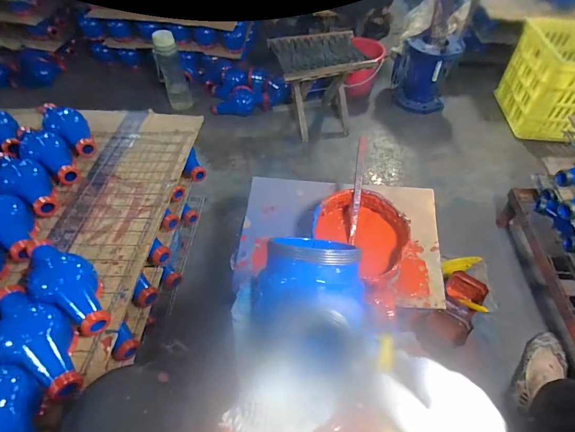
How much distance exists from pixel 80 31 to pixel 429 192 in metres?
1.480

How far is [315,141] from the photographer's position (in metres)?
1.212

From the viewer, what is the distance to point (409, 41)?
1.169 metres

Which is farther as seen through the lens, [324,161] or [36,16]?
[36,16]

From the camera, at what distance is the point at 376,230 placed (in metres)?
0.676

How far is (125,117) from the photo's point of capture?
98.6cm

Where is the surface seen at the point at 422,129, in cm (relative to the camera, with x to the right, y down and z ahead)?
(50.9, -32.5, 126.8)

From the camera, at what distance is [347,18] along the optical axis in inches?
58.85

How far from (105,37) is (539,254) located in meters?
1.624

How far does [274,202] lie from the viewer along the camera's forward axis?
70.0cm

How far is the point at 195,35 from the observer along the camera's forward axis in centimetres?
137.4

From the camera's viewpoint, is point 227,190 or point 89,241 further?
point 227,190

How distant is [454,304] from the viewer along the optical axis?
73.4 cm

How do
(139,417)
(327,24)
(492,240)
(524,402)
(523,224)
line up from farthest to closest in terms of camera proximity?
(327,24) > (492,240) > (523,224) > (524,402) > (139,417)

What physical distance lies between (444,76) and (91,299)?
1.337 meters

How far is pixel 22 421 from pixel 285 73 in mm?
940

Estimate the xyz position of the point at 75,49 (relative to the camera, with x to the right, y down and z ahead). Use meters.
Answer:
(-0.821, -0.650, 1.424)

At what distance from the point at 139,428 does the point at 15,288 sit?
0.456 meters

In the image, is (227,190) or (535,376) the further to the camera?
(227,190)

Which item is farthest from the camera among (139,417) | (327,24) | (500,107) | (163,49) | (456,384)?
(327,24)

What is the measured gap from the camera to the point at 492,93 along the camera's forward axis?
1.354 meters

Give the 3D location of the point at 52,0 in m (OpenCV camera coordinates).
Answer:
(-0.860, -0.795, 1.351)

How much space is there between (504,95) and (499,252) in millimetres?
726
